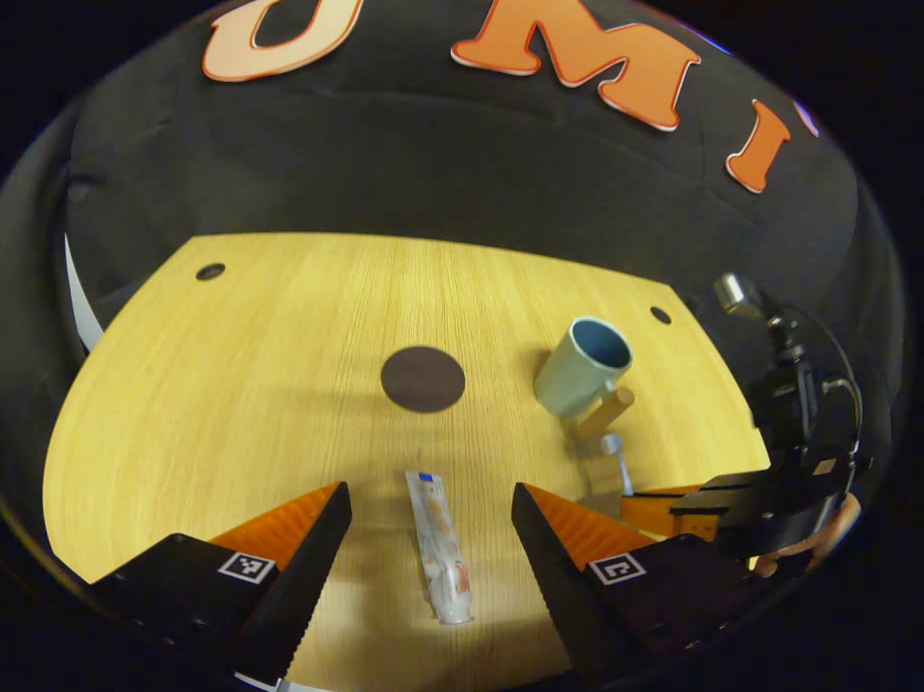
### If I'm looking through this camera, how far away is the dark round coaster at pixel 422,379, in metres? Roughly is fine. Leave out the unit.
0.33

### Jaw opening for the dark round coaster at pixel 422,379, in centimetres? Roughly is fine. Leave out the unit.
9

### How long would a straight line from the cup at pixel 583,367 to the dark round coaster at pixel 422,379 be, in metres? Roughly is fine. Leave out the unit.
0.16

